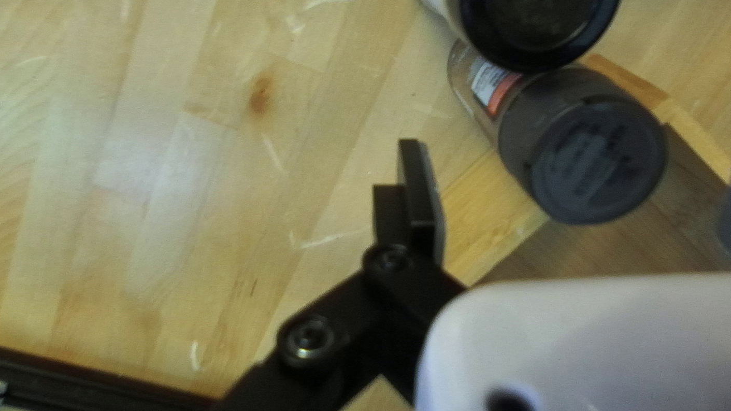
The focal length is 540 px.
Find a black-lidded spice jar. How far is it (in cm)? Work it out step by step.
Location: (578, 139)
Edge pixels: (505, 166), (598, 73)
Apparent size = √((598 - 505)² + (166 - 73)²) = 132 px
True size ≈ 3.9 cm
Depth = focal length × true size / apparent size = 540 × 3.9 / 132 = 16.0 cm
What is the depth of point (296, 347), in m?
0.10
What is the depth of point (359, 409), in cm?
35.1
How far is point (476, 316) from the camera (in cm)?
8.8
